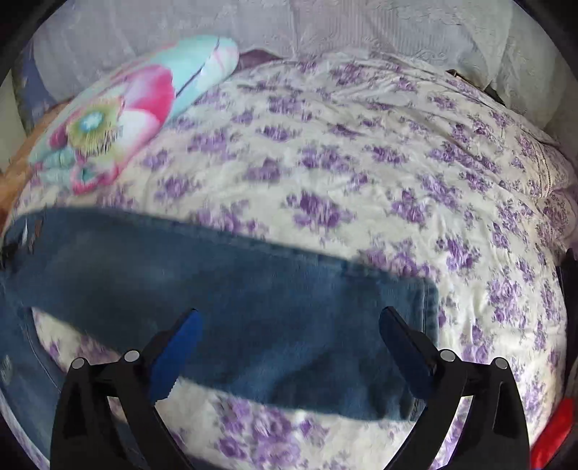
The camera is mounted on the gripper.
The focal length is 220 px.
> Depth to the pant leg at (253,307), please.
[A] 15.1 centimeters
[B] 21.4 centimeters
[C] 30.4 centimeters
A
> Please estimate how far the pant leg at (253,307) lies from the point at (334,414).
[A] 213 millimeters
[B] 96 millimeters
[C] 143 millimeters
B
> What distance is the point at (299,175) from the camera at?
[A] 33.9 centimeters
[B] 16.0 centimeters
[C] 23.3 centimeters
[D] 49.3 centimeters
C
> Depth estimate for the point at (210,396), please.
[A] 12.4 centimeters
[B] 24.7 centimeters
A
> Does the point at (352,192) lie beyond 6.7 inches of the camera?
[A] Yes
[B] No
A
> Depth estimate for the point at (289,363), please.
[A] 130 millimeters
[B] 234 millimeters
A
